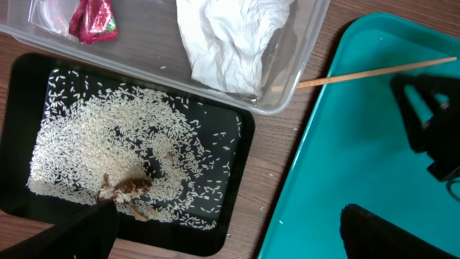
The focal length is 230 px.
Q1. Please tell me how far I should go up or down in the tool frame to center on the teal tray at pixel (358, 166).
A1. down: 4.3in

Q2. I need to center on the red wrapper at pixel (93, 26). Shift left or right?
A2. left

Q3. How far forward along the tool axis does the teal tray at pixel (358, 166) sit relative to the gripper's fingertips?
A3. ~7.4in

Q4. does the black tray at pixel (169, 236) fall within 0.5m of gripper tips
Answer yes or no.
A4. yes

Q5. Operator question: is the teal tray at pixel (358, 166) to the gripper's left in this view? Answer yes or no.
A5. no

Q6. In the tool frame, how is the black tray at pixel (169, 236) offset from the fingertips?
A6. left: 3.2in, then down: 7.7in, then forward: 5.9in

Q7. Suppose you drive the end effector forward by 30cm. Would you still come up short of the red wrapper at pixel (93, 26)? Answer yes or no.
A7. no

